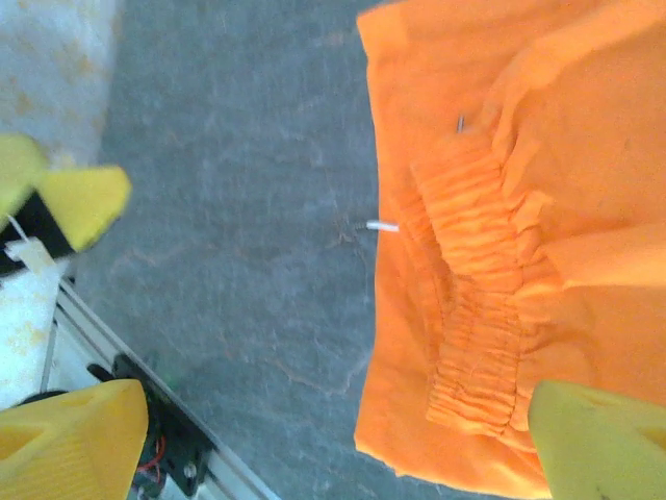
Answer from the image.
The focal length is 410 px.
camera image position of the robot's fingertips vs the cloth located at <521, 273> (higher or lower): lower
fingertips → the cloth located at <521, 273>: 144 mm
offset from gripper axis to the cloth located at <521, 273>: 92 mm right and 28 mm down
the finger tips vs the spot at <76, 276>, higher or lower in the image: lower
